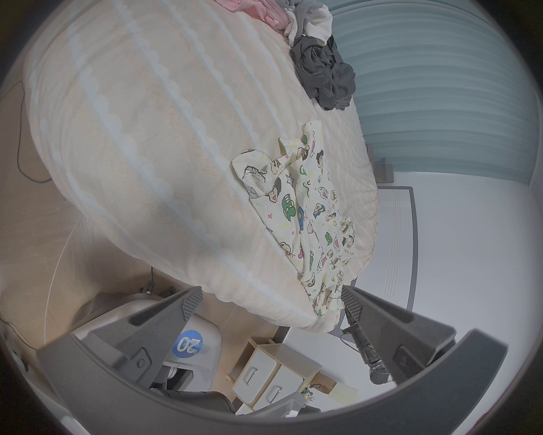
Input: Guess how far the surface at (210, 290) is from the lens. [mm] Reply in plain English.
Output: 210 millimetres or so.
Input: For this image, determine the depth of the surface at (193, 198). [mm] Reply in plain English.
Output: It's about 151 millimetres away.
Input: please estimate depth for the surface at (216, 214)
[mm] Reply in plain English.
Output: Roughly 174 millimetres.
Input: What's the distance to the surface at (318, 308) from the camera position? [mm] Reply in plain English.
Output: It's about 420 millimetres away.
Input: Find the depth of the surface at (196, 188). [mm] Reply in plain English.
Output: That's 153 millimetres.
